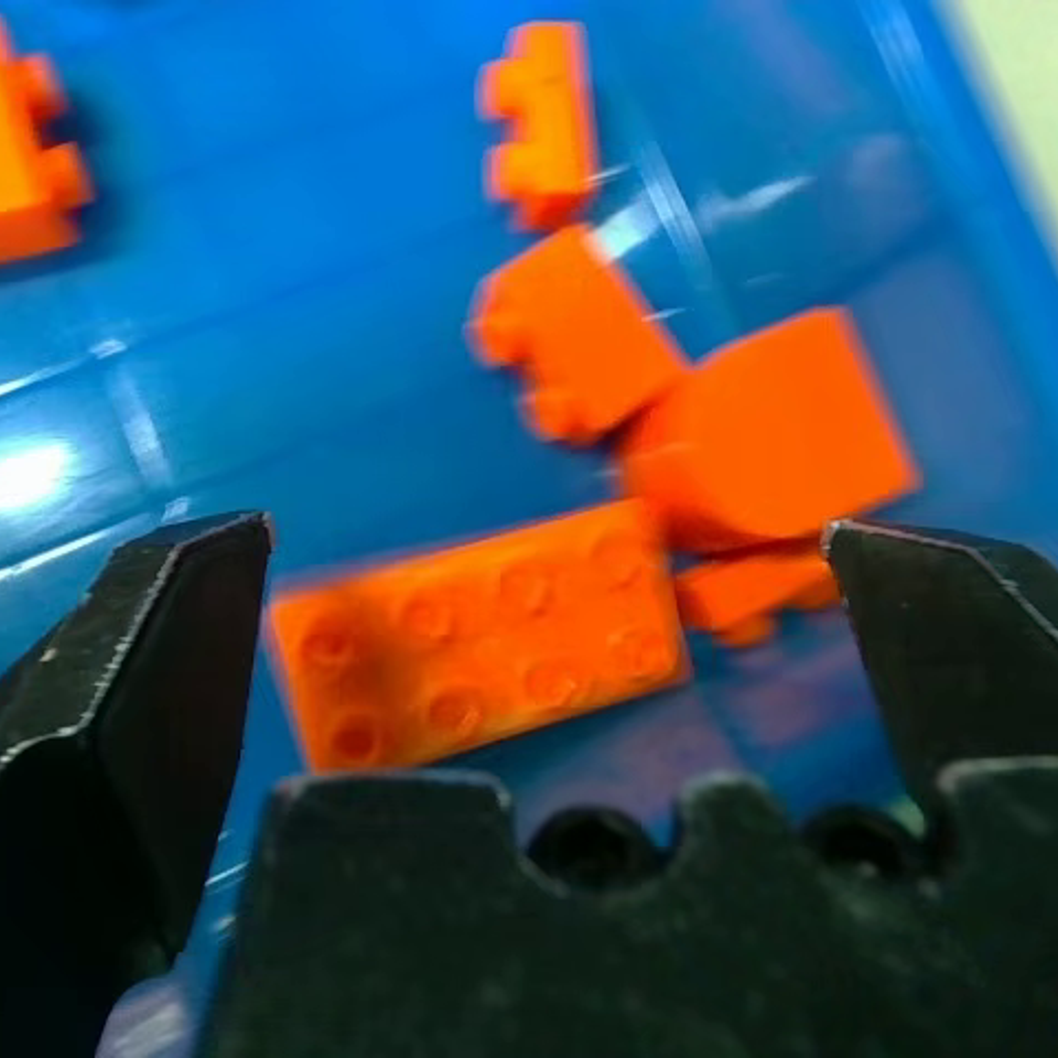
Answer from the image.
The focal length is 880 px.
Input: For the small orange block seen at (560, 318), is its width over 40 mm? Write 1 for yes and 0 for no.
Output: 0
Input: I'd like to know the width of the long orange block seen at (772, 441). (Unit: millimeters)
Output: About 37 mm, judging by the image.
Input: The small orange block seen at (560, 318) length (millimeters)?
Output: around 31 mm
